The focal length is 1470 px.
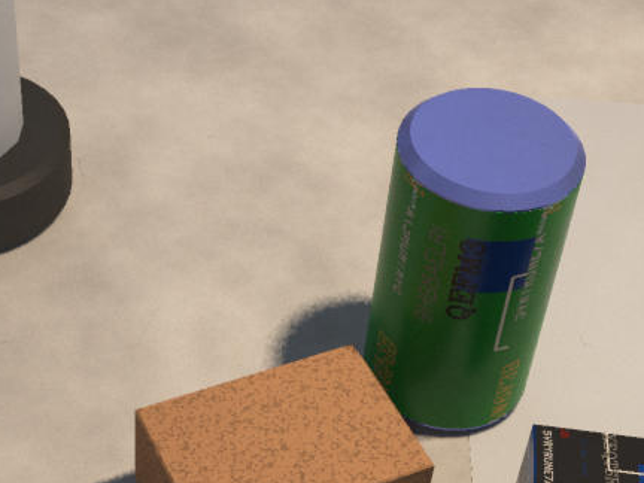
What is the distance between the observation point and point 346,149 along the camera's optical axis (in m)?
0.70

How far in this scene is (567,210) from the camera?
51.0 centimetres

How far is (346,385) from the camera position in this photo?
1.747 ft

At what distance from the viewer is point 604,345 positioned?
2.023ft

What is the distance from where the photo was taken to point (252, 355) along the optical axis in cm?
59.6

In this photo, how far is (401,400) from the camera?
568mm

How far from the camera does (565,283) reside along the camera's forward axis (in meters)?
0.64

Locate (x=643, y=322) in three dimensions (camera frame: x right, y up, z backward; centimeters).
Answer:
(13.6, -3.4, -62.8)

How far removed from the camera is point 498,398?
56.5cm

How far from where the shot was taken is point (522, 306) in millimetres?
530
